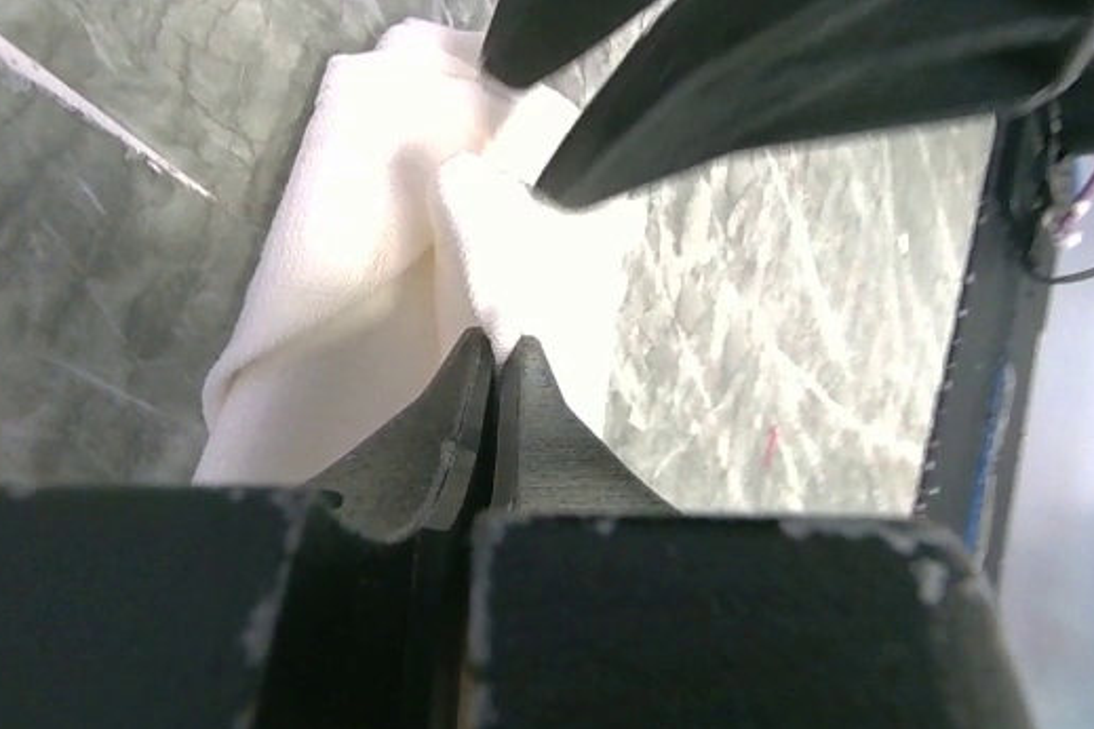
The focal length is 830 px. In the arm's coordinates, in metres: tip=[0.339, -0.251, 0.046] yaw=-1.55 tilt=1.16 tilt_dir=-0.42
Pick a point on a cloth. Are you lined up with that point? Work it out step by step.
Cloth: pixel (407, 239)
Going straight down, the gripper lands at: (428, 351)
Offset right in the image ~ -0.006 m
Offset up in the image ~ 0.022 m
Image right, in the arm's axes = (cos(yaw), sin(yaw)) = (cos(-1.55), sin(-1.55)) = (0.021, -1.000)
Image up, in the arm's axes = (-sin(yaw), cos(yaw)) = (1.000, 0.021)
Move = offset right * image right + offset up * image up = -0.006 * (0.021, -1.000) + 0.022 * (1.000, 0.021) = (0.022, 0.006) m
Goal = tip + move = (0.339, -0.251) + (0.022, 0.006) = (0.361, -0.245) m
Distance to move = sqrt(0.022**2 + 0.006**2) = 0.023 m
Lined up (within 0.02 m)? 0.023 >= 0.02, so no
